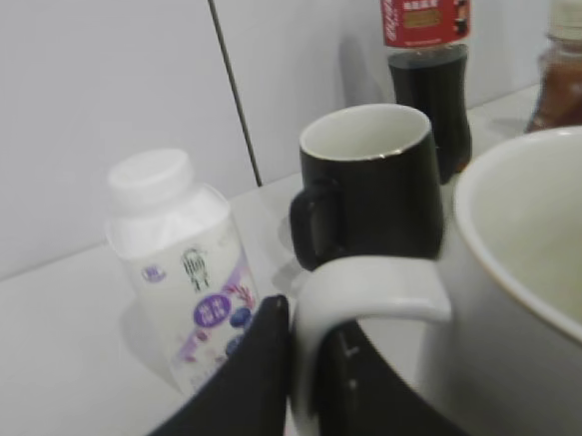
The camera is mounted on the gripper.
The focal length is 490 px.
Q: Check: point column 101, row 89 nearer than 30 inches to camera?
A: yes
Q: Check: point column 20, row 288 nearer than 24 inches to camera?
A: yes
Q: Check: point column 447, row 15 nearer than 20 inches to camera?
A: yes
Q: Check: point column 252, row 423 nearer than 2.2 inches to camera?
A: no
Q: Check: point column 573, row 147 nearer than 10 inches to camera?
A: yes
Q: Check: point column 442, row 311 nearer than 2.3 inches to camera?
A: no
